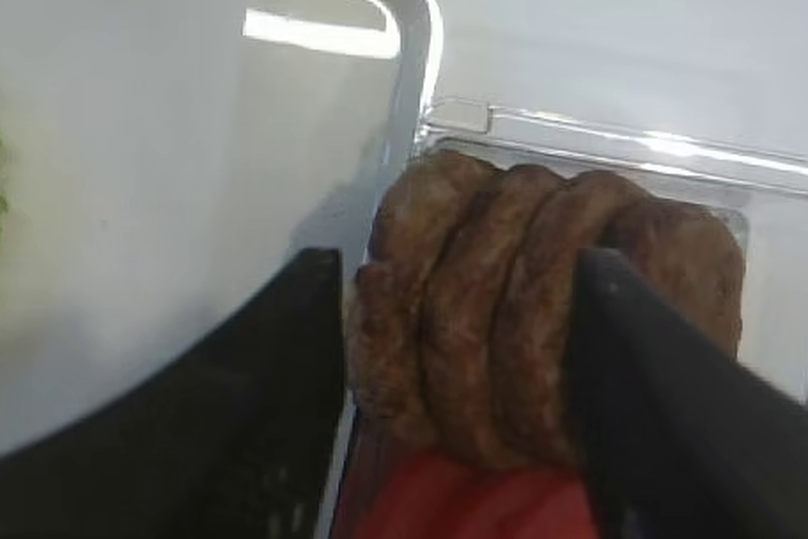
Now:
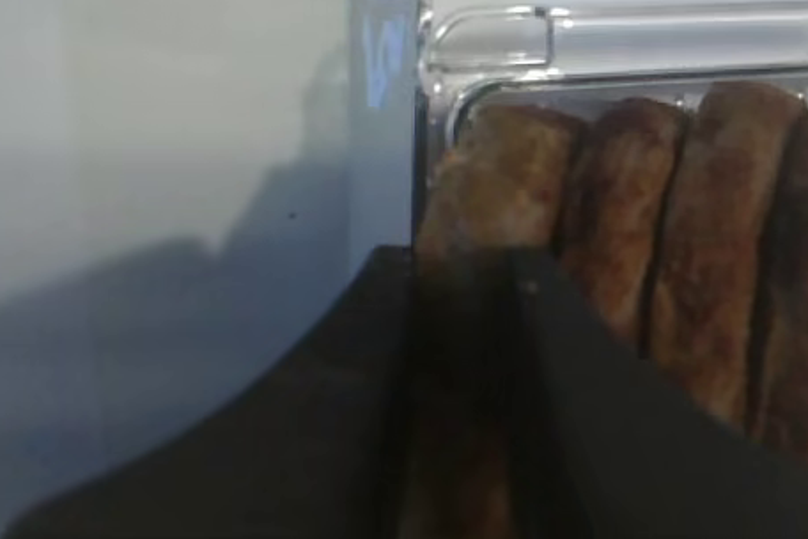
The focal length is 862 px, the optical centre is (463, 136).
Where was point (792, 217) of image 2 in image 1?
[608, 241]
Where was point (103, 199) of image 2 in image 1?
[236, 180]
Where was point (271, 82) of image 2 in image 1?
[344, 133]
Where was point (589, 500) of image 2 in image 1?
on the gripper
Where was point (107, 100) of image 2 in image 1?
[252, 125]
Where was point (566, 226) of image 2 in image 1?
[467, 210]
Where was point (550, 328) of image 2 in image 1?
on the gripper
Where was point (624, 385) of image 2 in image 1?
on the gripper
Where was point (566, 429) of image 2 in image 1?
on the gripper
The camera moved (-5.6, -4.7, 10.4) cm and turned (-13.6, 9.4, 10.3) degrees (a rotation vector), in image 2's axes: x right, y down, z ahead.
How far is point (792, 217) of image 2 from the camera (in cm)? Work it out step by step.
In image 1: (608, 241)
Lens distortion: small
Corrected for the turn = (608, 241) rotated by (13.6, -9.4, -10.3) degrees = (463, 21)
Shift in x = 463 - 792 = -329 px
Pixels from centre = 463 - 463 = 0 px
Depth = (focal length * move right - pixels from centre * move ahead) / shift = (862 * (-5.6) - 0 * 10.4) / (-329) = (-4827.2 - 0) / (-329) = -4827.2 / (-329) = 14.7 cm
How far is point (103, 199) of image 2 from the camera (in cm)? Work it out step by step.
In image 1: (236, 180)
Lens distortion: small
Corrected for the turn = (236, 180) rotated by (13.6, -9.4, -10.3) degrees = (67, 27)
Shift in y = 27 - 199 = -172 px
Pixels from centre = 27 - 136 = -109 px
Depth = (focal length * move down - pixels from centre * move ahead) / shift = (862 * (-4.7) - (-109) * 10.4) / (-172) = (-4051.4 - (-1133.6)) / (-172) = -2917.8 / (-172) = 17.0 cm
